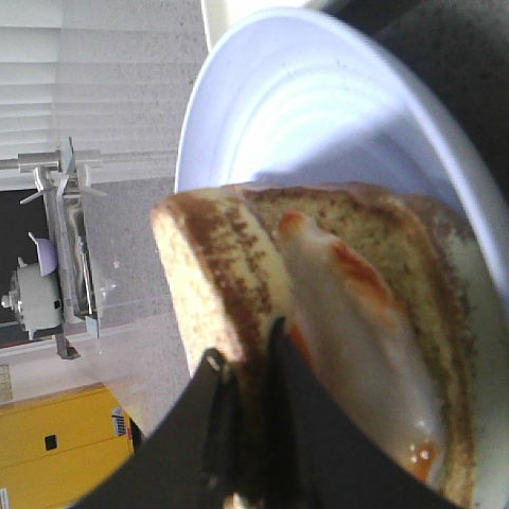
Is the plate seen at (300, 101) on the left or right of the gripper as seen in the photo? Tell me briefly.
Right!
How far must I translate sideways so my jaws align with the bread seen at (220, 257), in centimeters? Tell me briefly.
Estimate: 0.7 centimeters to the left.
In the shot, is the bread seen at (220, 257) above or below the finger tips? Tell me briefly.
The bread seen at (220, 257) appears above the finger tips in the shot.
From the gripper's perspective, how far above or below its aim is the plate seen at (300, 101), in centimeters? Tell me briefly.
5.3 centimeters up.
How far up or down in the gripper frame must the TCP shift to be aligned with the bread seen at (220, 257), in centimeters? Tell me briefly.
Approximately 3.0 centimeters up.
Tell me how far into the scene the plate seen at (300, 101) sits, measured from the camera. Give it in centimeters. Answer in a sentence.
It's 18.5 centimeters away.
